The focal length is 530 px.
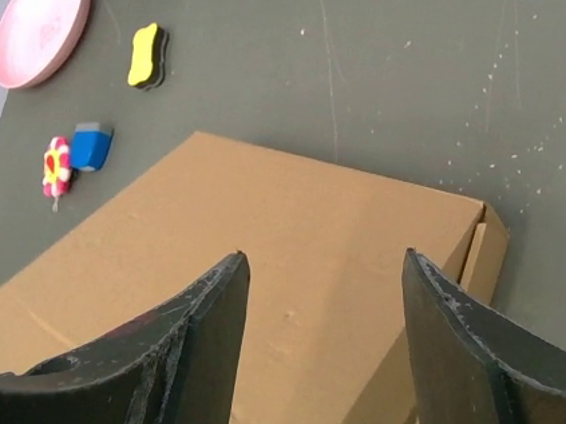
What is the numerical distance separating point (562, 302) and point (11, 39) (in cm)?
79.4

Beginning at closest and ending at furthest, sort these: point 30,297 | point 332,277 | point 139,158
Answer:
point 332,277
point 30,297
point 139,158

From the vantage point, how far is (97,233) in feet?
1.241

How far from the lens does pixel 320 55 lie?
0.462 meters

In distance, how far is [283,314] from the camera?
277 millimetres

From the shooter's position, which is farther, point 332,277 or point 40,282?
point 40,282

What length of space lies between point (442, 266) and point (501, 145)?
0.418 feet

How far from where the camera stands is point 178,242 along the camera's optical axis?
0.344m

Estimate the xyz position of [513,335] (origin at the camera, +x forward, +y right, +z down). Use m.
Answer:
(0.087, 0.039, 0.021)

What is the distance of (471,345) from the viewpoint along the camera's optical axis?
83 millimetres

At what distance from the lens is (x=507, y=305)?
320mm

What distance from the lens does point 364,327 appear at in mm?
254

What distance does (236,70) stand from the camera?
20.52 inches

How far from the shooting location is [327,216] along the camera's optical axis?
1.036 feet

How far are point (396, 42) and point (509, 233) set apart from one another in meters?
0.185

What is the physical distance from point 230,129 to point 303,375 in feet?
1.002

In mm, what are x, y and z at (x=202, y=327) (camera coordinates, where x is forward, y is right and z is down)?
(99, -14, 21)

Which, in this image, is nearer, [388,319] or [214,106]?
[388,319]

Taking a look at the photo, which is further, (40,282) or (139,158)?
(139,158)

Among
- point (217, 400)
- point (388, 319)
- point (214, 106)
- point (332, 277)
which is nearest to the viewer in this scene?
point (217, 400)

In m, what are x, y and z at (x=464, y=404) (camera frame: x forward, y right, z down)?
(0.081, 0.029, 0.030)

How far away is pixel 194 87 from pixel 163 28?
0.354 ft

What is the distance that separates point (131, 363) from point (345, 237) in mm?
229
